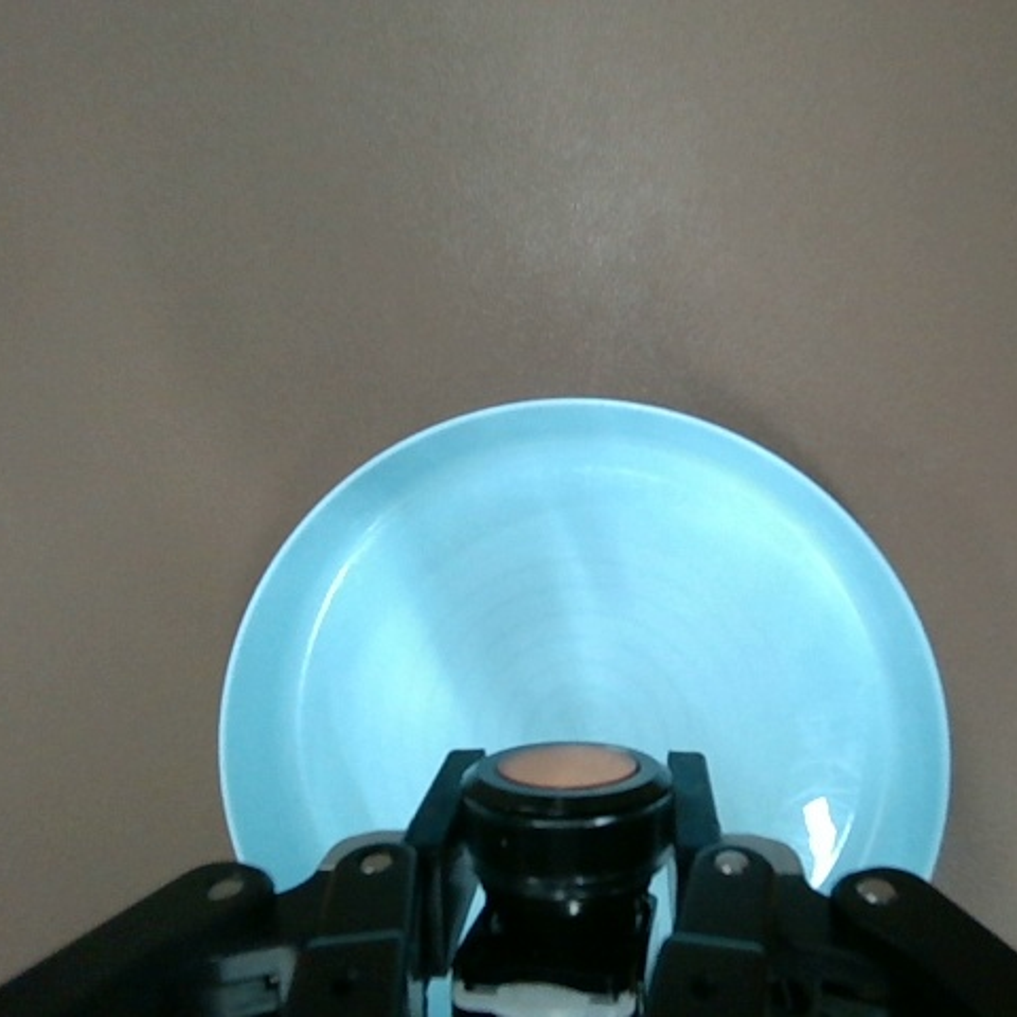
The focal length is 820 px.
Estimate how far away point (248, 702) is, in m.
0.213
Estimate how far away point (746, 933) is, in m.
0.099
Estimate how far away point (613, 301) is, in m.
0.217
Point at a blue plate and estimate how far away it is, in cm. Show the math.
Location: (592, 571)
Endpoints: (235, 643), (924, 641)
Apparent size = √((924 − 235)² + (643 − 641)²) = 689 px
True size ≈ 17.3 cm
Depth = focal length × true size / apparent size = 820 × 17.3 / 689 = 20.6 cm
